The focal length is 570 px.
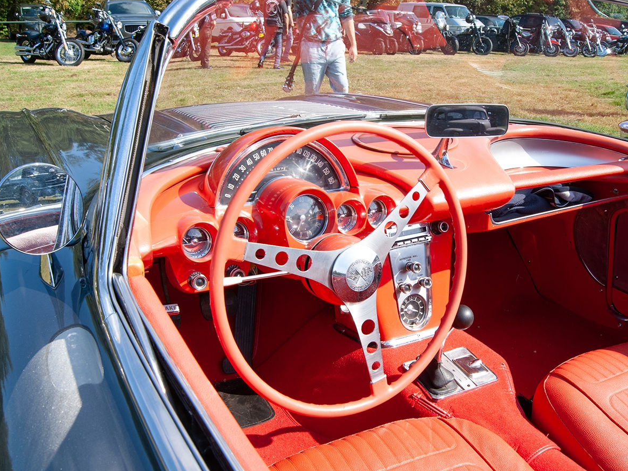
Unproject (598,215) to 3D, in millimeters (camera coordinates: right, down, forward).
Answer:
(1357, -94, 2652)

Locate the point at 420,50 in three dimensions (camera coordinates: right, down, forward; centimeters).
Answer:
(40, -70, 213)

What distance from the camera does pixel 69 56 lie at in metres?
15.5

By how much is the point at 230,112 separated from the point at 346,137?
51 centimetres

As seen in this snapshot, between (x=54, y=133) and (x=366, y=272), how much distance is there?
5.77 ft

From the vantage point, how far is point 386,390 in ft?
5.13

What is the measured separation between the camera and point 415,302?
2159 mm

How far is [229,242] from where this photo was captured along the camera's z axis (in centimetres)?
139

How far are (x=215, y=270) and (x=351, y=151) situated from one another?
100cm

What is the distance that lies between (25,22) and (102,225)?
53.9 ft

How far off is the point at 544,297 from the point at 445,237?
1.15m

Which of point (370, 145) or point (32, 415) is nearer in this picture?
point (32, 415)

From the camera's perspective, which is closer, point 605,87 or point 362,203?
point 362,203

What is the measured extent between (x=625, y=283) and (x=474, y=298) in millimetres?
706

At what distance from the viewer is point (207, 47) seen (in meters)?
1.70

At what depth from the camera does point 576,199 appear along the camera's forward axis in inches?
95.8

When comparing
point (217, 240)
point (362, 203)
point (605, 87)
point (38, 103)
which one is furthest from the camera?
point (38, 103)

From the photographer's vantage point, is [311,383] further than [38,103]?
No

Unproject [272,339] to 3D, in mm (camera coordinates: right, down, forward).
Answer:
(-189, 475, 2589)

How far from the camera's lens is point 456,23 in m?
2.02

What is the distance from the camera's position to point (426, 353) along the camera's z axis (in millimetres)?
1642

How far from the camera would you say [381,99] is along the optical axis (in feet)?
8.79

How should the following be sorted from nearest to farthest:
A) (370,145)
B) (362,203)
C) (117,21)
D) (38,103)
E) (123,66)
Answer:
(362,203) < (370,145) < (38,103) < (123,66) < (117,21)
